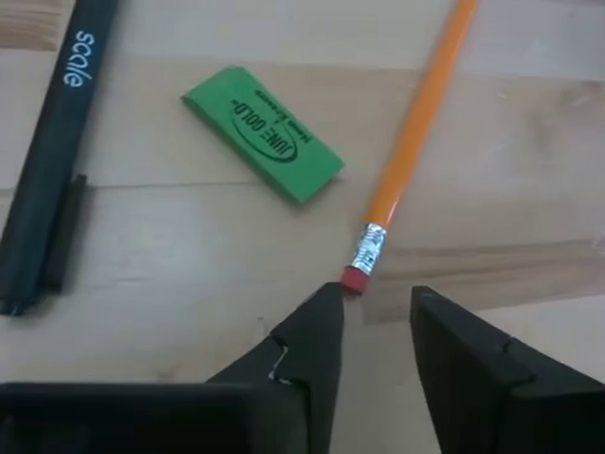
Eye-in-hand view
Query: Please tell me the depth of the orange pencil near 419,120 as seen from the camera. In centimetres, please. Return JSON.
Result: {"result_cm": 12.4}
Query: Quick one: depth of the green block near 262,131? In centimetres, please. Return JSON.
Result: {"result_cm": 11.1}
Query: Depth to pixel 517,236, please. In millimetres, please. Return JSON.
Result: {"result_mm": 119}
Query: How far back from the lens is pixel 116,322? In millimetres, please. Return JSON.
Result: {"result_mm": 95}
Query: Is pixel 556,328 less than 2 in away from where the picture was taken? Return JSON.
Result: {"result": false}
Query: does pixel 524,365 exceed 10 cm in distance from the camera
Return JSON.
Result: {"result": false}
